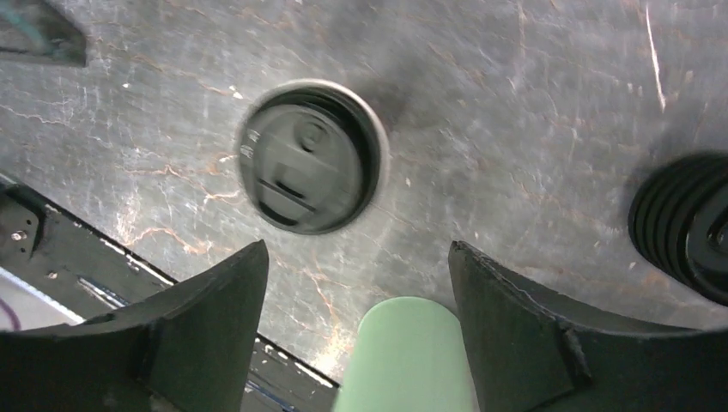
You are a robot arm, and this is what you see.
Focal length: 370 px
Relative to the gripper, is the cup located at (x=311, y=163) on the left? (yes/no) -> Yes.
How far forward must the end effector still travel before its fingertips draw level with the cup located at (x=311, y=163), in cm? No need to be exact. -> 6 cm.
